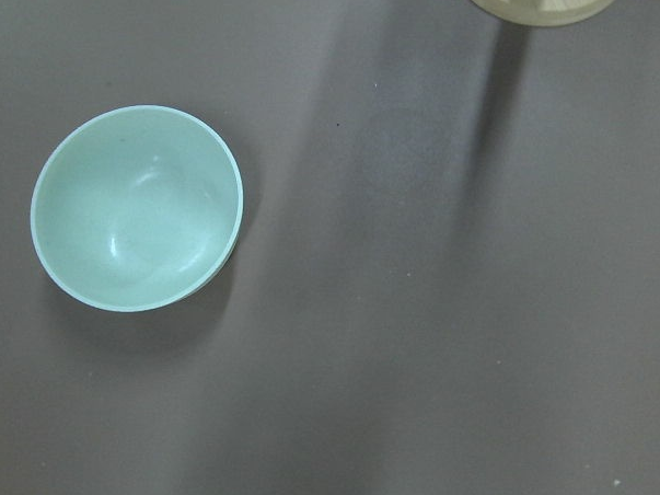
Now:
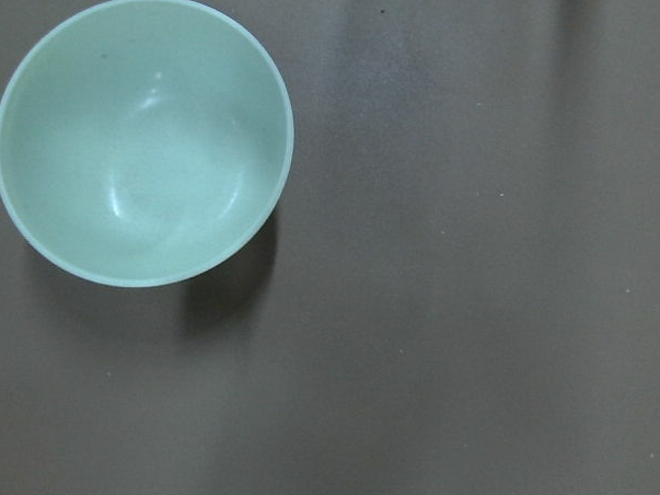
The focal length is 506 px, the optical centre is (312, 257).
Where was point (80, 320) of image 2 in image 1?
[75, 331]
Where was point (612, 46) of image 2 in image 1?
[512, 170]
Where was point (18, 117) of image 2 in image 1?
[53, 179]
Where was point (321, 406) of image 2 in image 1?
[246, 422]
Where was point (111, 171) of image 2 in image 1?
[116, 221]
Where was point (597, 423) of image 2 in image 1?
[461, 465]
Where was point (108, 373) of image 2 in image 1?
[89, 375]
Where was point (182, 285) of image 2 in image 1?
[155, 314]
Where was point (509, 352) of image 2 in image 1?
[398, 399]
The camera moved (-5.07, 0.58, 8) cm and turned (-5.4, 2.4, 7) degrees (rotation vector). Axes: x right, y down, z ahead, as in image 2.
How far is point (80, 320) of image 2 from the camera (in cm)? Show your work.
Same point in image 1: (75, 331)
Lens distortion: small
Without the rotation = (75, 331) rotated by (5.4, -2.4, -7) degrees = (60, 314)
Disparity in x = 60 - 80 = -20 px
Pixels from centre = 60 - 312 = -252 px
Depth = (focal length * move right - pixels from centre * move ahead) / disparity = (506 * (-5.07) - (-252) * 8) / (-20) = (-2565.42 - (-2016)) / (-20) = -549.42 / (-20) = 27.5 cm
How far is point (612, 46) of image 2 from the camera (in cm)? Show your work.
Same point in image 1: (512, 170)
Lens distortion: small
Without the rotation = (512, 170) rotated by (5.4, -2.4, -7) degrees = (477, 99)
Disparity in x = 477 - 612 = -135 px
Pixels from centre = 477 - 312 = 165 px
Depth = (focal length * move right - pixels from centre * move ahead) / disparity = (506 * (-5.07) - 165 * 8) / (-135) = (-2565.42 - 1320) / (-135) = -3885.42 / (-135) = 28.8 cm
